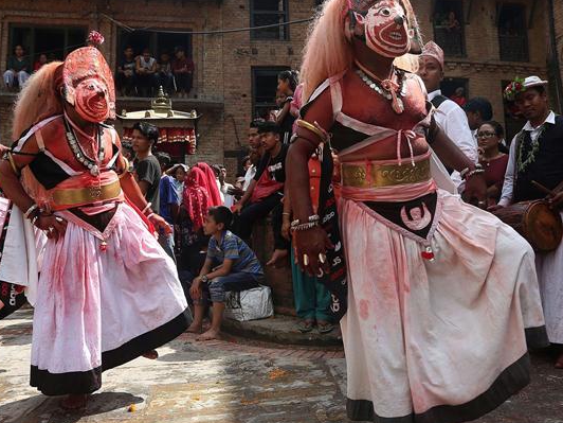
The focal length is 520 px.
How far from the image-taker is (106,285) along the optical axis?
346 centimetres

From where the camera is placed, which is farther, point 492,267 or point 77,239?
point 77,239

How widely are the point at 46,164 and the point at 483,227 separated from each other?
272cm

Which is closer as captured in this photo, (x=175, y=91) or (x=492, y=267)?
(x=492, y=267)

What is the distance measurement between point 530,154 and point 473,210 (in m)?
1.78

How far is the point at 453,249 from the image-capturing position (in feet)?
7.62

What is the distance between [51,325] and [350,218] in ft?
6.60

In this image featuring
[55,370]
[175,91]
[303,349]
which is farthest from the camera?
[175,91]

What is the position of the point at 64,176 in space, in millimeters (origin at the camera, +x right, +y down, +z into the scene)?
(-1387, -229, 3505)

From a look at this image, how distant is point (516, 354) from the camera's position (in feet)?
7.21

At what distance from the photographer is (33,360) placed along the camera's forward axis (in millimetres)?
3273

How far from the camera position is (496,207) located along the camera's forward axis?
13.4 ft

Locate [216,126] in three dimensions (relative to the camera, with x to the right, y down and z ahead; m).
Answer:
(-2.02, -2.69, 16.75)

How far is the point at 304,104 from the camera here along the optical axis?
2514 millimetres

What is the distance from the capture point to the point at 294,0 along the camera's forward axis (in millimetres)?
17492

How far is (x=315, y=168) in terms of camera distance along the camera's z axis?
2.45m

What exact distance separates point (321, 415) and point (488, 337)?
112 centimetres

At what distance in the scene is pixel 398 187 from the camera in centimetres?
238

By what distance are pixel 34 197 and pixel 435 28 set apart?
55.3 feet

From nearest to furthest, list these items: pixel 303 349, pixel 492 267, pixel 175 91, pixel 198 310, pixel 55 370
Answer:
pixel 492 267 → pixel 55 370 → pixel 303 349 → pixel 198 310 → pixel 175 91

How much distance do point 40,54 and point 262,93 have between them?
729 centimetres

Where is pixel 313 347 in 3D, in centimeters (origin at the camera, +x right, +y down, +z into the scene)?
(29, 117, 459)
